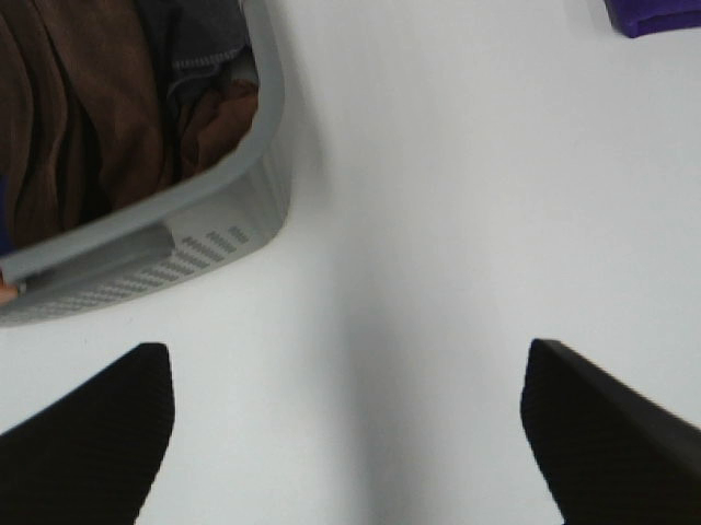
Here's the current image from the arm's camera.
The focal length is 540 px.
How much distance separates the camera from pixel x=102, y=170?
321 millimeters
Which one is closer to the lens, pixel x=176, y=104 or pixel x=100, y=445, in this image?
pixel x=100, y=445
Judge whether pixel x=679, y=159 lies more than 540 millimeters away from the camera.
no
does pixel x=571, y=302 exceed 900 millimeters in distance from the camera
no
Give me the depth of pixel x=280, y=295.
387 millimeters
